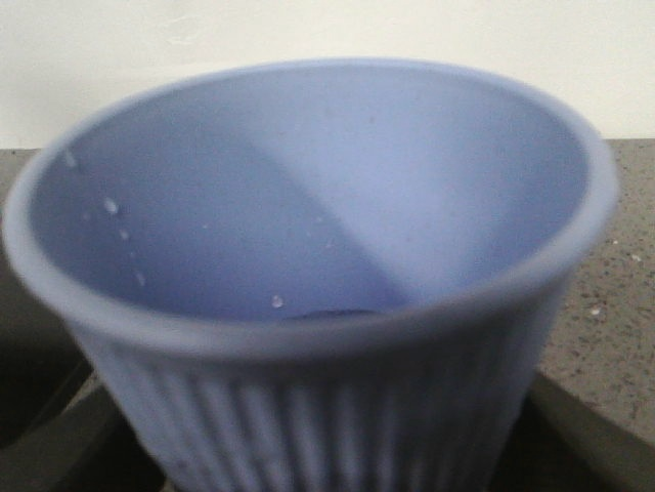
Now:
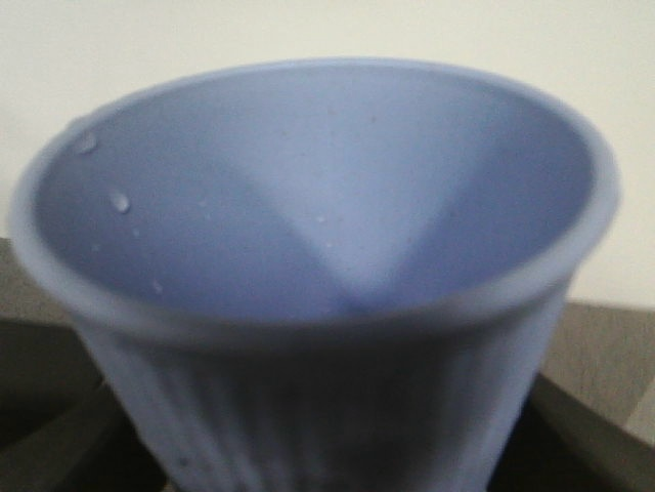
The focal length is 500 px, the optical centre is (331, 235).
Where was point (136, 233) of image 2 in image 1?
moved
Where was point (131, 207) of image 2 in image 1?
moved
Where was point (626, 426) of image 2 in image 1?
out of view
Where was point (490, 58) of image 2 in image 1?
out of view
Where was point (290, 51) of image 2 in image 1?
out of view
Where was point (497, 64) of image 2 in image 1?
out of view
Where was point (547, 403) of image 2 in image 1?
on the gripper
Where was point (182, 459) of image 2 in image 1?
on the gripper
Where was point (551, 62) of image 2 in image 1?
out of view
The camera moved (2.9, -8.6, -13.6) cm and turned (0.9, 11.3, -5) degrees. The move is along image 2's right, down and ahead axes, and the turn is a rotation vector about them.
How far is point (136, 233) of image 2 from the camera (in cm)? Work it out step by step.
In image 1: it moved, so can't triangulate
Depth ≈ 9.7 cm
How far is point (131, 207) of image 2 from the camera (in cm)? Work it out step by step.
In image 1: it moved, so can't triangulate
Depth ≈ 9.6 cm
